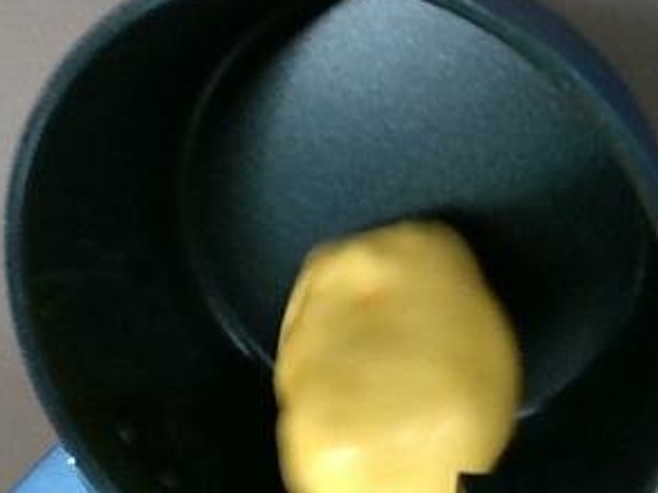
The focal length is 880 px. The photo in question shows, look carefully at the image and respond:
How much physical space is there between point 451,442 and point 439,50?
110 millimetres

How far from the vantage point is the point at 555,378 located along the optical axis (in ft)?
0.908

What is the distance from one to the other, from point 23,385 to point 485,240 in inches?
8.55

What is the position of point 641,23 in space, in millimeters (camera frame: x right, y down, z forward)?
(84, -60, 237)

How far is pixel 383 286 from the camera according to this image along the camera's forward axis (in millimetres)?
244

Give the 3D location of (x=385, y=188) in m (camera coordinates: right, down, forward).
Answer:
(0.017, -0.018, 0.276)

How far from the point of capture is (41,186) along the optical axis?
24.3cm

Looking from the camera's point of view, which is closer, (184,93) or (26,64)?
(184,93)

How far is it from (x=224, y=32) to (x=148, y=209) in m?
0.068

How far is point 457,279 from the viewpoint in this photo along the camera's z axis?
247 millimetres

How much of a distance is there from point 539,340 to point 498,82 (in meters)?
0.080

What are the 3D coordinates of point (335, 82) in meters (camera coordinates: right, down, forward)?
(0.002, -0.051, 0.271)

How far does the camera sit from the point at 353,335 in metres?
0.240

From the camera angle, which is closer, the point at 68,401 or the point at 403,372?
the point at 403,372

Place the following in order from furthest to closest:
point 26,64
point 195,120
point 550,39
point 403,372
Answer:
point 26,64 → point 195,120 → point 403,372 → point 550,39

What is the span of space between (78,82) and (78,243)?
0.063 metres

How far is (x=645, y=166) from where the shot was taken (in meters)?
0.182

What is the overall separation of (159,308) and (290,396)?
7.4 cm

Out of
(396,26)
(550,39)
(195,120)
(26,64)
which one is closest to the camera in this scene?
(550,39)

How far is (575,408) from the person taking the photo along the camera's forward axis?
0.269 metres

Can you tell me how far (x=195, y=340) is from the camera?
306mm

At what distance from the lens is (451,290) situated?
244 mm
